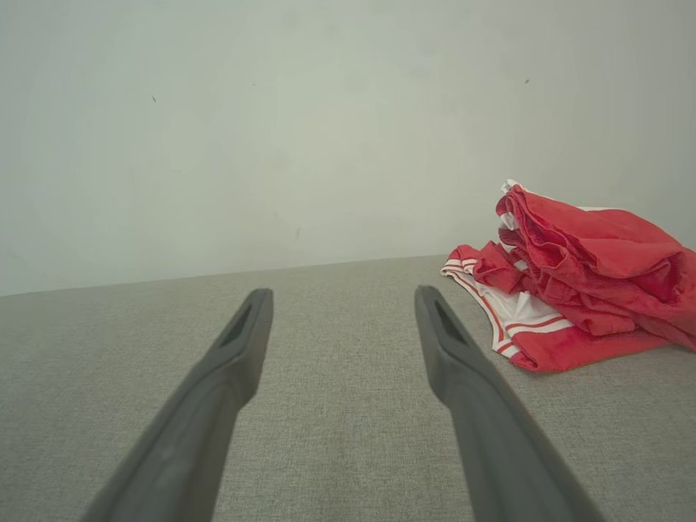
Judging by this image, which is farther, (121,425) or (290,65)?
(290,65)

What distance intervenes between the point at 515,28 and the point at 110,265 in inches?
31.90

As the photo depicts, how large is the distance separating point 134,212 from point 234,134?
0.246 meters

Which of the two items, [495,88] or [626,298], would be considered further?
[495,88]

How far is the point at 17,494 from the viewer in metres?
0.209

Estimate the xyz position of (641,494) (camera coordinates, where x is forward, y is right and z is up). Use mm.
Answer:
(171, 158, -125)

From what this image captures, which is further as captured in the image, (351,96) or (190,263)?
(190,263)

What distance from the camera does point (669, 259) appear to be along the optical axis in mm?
245

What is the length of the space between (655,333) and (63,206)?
0.886 m

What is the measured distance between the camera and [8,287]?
74.3 centimetres

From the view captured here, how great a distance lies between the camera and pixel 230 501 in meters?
0.194

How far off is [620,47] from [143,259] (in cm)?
87.3

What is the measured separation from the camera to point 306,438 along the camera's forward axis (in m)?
0.225

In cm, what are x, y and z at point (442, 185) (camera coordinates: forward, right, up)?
(60.8, 15.9, 12.7)

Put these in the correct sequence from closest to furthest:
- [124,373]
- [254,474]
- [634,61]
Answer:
1. [254,474]
2. [124,373]
3. [634,61]

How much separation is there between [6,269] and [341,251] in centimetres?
70.1

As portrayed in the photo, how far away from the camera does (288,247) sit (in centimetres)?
66.8

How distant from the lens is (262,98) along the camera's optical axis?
0.578 meters

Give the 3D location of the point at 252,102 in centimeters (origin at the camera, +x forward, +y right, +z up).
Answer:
(58.2, -15.1, 25.0)

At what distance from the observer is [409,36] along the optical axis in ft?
1.747

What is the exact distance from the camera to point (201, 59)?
22.15 inches

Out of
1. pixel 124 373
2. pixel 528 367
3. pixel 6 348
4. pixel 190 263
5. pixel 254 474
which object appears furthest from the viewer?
pixel 190 263

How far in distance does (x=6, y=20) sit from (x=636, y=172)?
40.82 inches
